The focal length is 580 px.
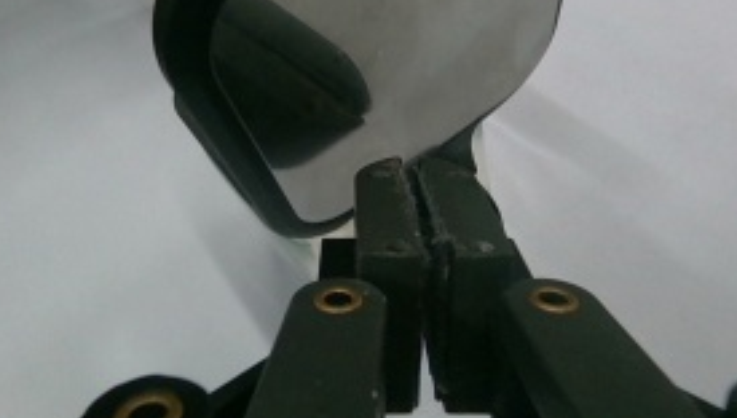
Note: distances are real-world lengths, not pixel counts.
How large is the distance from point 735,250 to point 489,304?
0.491 ft

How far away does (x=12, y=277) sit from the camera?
263mm

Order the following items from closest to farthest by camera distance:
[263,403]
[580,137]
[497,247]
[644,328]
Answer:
[263,403], [497,247], [644,328], [580,137]

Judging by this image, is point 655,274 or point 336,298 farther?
point 655,274

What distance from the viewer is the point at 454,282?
0.080m

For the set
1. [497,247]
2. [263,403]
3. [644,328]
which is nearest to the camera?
[263,403]

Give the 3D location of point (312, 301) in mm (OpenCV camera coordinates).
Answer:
(-7, 11, 73)

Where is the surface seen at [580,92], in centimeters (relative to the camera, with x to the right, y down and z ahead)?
(8.8, -4.8, 23.9)

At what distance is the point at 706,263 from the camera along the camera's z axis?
190 millimetres

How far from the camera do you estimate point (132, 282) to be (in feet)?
0.799

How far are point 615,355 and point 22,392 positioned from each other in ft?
0.782

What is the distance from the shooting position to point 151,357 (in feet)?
0.729

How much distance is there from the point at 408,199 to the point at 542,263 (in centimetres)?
12.2

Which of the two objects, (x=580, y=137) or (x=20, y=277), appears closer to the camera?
(x=580, y=137)

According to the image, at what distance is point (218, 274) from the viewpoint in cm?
23.5

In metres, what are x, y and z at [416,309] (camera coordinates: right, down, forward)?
(0.007, 0.014, 0.081)

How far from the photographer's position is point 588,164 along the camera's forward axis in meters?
0.220

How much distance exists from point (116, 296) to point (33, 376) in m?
0.043

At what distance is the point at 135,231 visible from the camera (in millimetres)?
259

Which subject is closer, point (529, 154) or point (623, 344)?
point (623, 344)

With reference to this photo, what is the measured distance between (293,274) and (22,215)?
0.153 meters

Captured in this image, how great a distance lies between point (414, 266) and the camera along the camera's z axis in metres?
0.080
